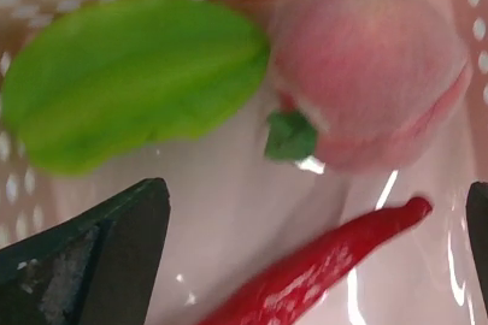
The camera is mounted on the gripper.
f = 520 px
In the camera image, which way should you not move to go from the pink peach toward the red chili seen at <276, 309>, right or left?
right

If this photo were mirrored left to right, would the pink peach end up on the left half?
yes

Which is horizontally closer to the image's right edge, the red chili seen at <276, 309> or the green pepper seen at <131, 81>?
the red chili

Scanning this photo from top to bottom, which do you reach first, the pink peach or the red chili seen at <276, 309>?
the pink peach

